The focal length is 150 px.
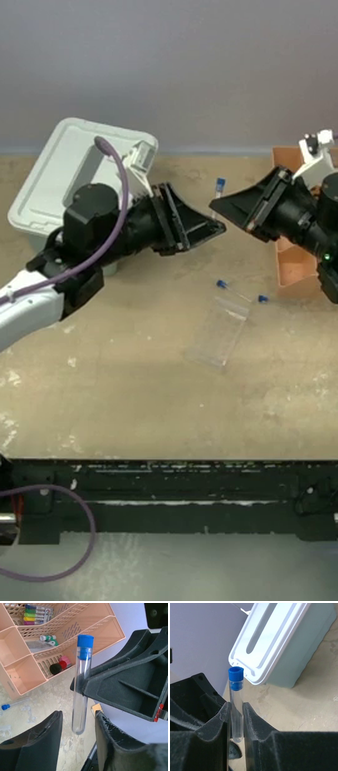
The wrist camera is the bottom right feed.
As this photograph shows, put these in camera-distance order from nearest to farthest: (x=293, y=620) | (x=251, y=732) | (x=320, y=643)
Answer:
(x=251, y=732)
(x=293, y=620)
(x=320, y=643)

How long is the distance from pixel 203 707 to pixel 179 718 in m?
0.052

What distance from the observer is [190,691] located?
0.200 m

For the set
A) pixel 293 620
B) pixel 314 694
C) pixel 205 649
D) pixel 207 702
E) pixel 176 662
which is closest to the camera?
pixel 207 702

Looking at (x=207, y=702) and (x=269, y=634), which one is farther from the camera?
(x=269, y=634)

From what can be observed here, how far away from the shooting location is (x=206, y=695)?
0.194 m

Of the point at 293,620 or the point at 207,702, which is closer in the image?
the point at 207,702

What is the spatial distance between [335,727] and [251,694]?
0.330 m

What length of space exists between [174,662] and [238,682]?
2.197 feet

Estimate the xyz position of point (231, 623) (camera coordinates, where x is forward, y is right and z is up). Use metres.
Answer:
(0.818, -0.122, 0.341)

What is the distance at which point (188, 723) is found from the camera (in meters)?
0.150

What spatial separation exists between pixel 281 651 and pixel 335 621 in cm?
20.8

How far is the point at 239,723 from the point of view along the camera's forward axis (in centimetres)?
15.0

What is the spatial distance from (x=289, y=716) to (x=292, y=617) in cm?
27.0

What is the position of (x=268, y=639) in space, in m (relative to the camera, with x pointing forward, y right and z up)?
(0.389, 0.035, 0.119)

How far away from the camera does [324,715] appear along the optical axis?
1.290 feet

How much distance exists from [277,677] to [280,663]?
0.044m

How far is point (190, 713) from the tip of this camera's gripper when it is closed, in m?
0.079

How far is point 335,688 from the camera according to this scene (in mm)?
391

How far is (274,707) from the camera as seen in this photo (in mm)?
518

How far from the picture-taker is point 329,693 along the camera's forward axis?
0.399 m

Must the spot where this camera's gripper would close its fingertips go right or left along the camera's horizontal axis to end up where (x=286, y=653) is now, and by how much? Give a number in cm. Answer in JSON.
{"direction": "right", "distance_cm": 9.5}

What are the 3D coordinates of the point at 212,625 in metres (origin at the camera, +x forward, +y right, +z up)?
(0.756, -0.213, 0.311)

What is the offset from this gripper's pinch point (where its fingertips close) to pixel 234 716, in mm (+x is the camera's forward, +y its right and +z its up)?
(-2, -2, -11)

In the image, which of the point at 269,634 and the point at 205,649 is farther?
the point at 205,649

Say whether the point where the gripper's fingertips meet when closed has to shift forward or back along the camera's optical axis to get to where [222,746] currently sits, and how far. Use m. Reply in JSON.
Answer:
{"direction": "back", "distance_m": 0.080}

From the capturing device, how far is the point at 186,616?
676 mm
